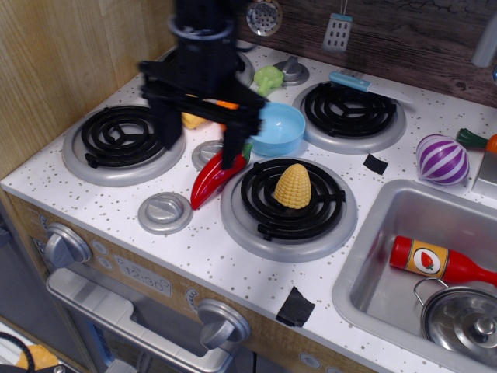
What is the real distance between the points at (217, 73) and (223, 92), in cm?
1.4
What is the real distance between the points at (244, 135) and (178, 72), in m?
0.07
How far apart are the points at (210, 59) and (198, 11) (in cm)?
3.3
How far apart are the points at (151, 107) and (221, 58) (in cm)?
7.1
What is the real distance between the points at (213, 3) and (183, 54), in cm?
4.5
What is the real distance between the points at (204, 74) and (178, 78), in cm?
2.2
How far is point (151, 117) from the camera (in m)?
0.37
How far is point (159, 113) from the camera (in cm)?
36.2
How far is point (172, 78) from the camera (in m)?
0.35
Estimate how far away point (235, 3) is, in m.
0.30
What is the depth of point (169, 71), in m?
0.35
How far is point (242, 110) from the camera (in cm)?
34.2
